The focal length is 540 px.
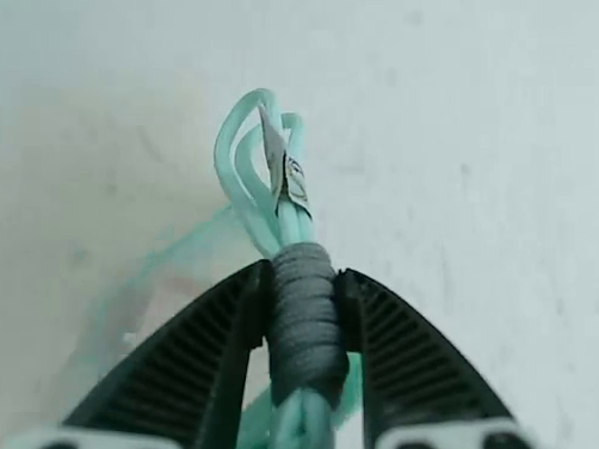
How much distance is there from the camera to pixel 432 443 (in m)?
0.08

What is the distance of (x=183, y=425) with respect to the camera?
86 millimetres

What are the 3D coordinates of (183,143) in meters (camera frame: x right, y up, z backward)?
(-0.071, 0.050, -0.332)

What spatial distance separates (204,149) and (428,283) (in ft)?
0.51

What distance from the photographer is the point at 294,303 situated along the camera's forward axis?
129mm

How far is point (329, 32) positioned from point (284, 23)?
0.098 feet

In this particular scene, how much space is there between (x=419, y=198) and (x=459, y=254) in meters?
0.04

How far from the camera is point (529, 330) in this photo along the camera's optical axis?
0.31 m

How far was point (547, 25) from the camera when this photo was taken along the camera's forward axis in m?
0.33

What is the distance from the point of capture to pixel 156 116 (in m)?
0.34

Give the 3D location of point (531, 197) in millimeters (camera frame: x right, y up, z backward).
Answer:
(140, 16, -319)

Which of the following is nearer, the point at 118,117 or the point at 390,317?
the point at 390,317

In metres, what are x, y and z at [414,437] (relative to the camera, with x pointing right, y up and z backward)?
(0.017, -0.031, -0.079)

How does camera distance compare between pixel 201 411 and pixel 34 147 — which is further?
pixel 34 147

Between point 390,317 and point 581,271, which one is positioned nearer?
point 390,317

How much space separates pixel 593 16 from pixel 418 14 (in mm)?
111

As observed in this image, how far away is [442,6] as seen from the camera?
0.34 metres

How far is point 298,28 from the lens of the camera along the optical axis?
0.34 metres

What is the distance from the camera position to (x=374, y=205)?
323 millimetres

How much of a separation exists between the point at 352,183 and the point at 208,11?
146mm
